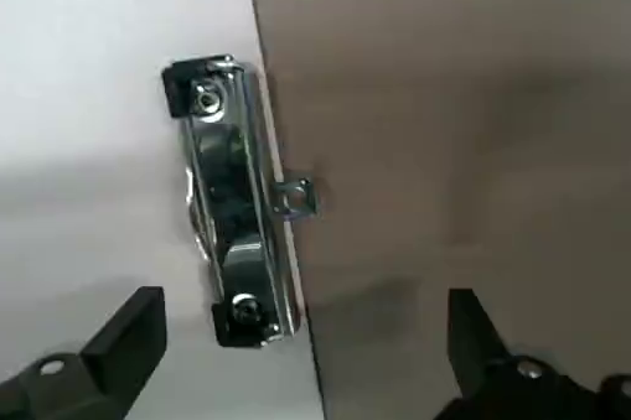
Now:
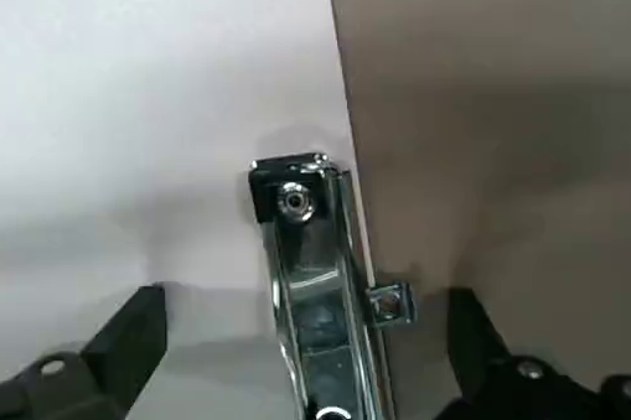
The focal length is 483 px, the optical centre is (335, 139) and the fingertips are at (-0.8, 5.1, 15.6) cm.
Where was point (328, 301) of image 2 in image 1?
[234, 179]
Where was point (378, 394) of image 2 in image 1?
[285, 281]
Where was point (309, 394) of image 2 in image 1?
[225, 284]
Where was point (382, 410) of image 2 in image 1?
[288, 298]
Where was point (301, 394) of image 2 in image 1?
[217, 281]
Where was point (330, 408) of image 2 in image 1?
[243, 295]
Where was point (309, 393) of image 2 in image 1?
[225, 283]
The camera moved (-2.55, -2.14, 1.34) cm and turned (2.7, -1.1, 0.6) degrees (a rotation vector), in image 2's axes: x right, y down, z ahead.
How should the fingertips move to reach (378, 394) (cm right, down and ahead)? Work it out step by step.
In image 1: (285, 281)
Lens distortion: small
Corrected for the turn = (285, 281) rotated by (-2.7, 1.1, -0.6) degrees = (295, 306)
Shift in y = 306 − 394 = -88 px
Pixels from centre = 306 − 139 = 167 px
Depth = (focal length × move down − pixels from centre × move ahead) / shift = (483 × (-2.14) − 167 × 1.34) / (-88) = (-1033.62 − 223.78) / (-88) = -1257.4 / (-88) = 14.3 cm
Right of the camera = (x − centre x) × depth / focal length = (378 − 335) × 14.3 / 483 = 1.3 cm
Down from the camera = (y − centre y) × depth / focal length = (394 − 139) × 14.3 / 483 = 7.5 cm
From the fingertips = (right, down, depth) − fingertips = (1.3, 7.5, 14.3) − (-0.8, 5.1, 15.6) = (2.1, 2.4, -1.3) cm
Between the fingers? no
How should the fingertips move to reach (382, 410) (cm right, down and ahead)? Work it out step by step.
In image 1: (288, 298)
Lens distortion: small
Corrected for the turn = (288, 298) rotated by (-2.7, 1.1, -0.6) degrees = (298, 324)
Shift in y = 324 − 410 = -86 px
Pixels from centre = 324 − 139 = 185 px
Depth = (focal length × move down − pixels from centre × move ahead) / shift = (483 × (-2.14) − 185 × 1.34) / (-86) = (-1033.62 − 247.9) / (-86) = -1281.52 / (-86) = 14.9 cm
Right of the camera = (x − centre x) × depth / focal length = (382 − 335) × 14.9 / 483 = 1.4 cm
Down from the camera = (y − centre y) × depth / focal length = (410 − 139) × 14.9 / 483 = 8.4 cm
From the fingertips = (right, down, depth) − fingertips = (1.4, 8.4, 14.9) − (-0.8, 5.1, 15.6) = (2.2, 3.3, -0.7) cm
Between the fingers? no
